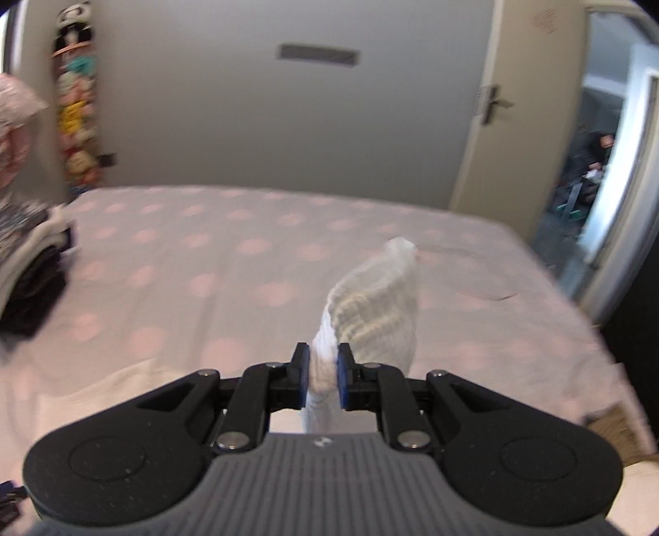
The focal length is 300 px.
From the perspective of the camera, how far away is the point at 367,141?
5.590 ft

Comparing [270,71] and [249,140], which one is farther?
[249,140]

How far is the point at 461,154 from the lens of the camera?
172.0 cm

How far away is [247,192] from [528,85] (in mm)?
1852

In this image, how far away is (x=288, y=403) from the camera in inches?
3.60

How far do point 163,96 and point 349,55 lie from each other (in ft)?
3.760

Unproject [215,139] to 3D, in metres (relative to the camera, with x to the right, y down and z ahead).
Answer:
(-0.657, -0.847, 1.673)

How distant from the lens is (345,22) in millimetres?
1308

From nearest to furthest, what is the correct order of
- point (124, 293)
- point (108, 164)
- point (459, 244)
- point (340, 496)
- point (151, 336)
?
point (340, 496) < point (151, 336) < point (124, 293) < point (459, 244) < point (108, 164)

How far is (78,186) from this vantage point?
1.537 metres

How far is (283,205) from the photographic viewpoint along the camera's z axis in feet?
3.284

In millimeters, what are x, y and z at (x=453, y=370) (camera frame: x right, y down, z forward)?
(243, 172, 529)

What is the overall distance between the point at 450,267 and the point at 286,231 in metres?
0.473

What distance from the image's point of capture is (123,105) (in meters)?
1.467

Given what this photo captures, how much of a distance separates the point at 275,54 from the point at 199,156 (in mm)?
779

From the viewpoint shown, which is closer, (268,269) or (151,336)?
(151,336)

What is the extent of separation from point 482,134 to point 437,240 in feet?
3.813

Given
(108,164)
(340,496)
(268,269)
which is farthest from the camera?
(108,164)

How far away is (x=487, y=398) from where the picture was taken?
7.1cm

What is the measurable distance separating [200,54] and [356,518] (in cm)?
203.3

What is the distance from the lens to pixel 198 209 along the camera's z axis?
903 millimetres

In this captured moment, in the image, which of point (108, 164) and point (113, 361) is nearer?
point (113, 361)

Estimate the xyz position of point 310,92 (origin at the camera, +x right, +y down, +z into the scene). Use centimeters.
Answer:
(-7.4, -106.8, 154.8)
